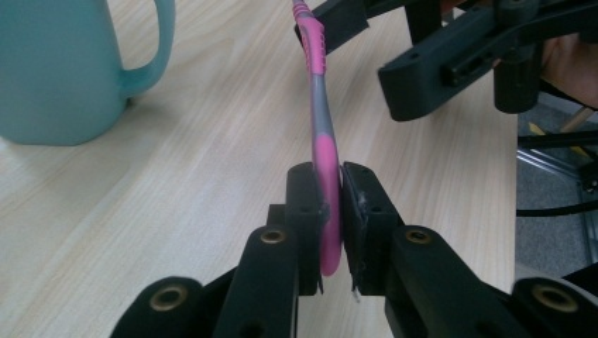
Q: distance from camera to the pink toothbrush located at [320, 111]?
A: 10.2 centimetres
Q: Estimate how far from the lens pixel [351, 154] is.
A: 20.8 centimetres
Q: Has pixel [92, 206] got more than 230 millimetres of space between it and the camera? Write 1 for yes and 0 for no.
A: 0
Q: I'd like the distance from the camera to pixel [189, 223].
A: 16.5 centimetres
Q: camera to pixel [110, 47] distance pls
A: 15.0 centimetres
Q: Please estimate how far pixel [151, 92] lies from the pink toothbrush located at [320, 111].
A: 14.7 centimetres
